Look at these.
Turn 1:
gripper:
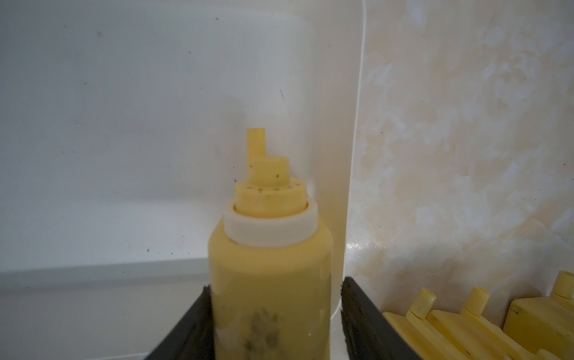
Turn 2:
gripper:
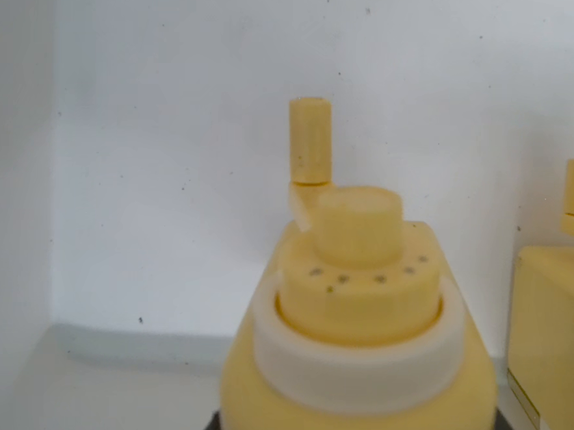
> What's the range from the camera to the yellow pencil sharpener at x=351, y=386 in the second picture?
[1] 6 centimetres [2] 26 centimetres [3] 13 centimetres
1
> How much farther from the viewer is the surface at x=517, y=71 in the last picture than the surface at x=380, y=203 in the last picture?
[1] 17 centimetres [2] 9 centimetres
2
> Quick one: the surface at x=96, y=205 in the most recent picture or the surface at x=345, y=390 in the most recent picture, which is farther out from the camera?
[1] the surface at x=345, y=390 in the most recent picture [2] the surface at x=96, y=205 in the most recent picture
2
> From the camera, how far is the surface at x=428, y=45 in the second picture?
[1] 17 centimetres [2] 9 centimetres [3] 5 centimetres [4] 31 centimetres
1
